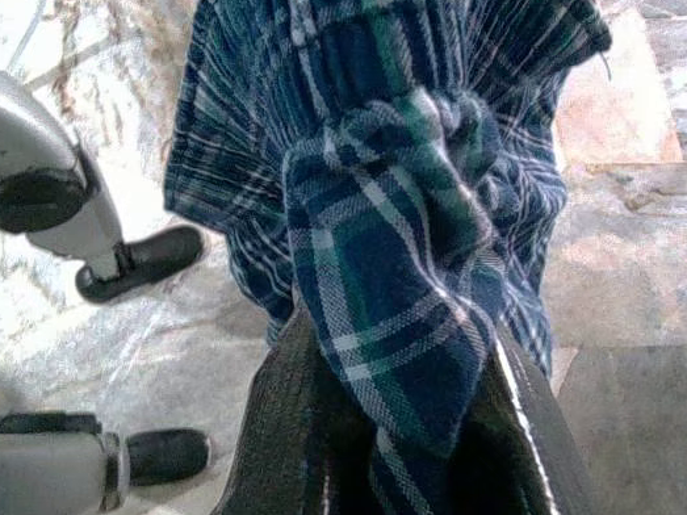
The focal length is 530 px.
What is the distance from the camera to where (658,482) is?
0.746 m

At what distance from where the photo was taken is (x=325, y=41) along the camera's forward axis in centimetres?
6.8

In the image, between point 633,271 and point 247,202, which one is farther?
point 633,271

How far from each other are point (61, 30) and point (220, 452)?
78.1cm

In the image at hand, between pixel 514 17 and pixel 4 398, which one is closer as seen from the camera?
pixel 514 17

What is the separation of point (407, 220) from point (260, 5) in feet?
0.128

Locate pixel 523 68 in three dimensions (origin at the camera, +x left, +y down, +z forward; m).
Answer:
(-0.041, -0.043, 0.121)

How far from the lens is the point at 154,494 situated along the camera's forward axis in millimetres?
706

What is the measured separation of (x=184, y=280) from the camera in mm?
792

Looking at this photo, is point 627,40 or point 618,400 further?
point 627,40

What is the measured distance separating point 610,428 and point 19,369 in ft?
2.760

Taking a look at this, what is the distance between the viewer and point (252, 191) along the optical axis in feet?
0.424

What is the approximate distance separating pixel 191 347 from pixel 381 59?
29.33 inches

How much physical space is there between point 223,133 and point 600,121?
3.135 feet

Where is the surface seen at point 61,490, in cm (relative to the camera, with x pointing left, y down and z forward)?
(19.1, 15.8, 36.1)

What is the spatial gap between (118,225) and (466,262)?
1.955ft

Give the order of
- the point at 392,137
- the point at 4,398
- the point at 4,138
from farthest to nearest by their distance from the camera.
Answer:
the point at 4,398, the point at 4,138, the point at 392,137

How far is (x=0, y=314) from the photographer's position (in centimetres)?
77.1

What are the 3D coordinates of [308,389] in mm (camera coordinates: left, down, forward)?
(4, 16, 63)

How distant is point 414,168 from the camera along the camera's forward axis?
65 mm

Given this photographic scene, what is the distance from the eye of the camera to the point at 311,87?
70 millimetres

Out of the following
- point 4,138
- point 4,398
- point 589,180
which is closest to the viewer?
point 4,138

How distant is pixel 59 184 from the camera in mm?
441
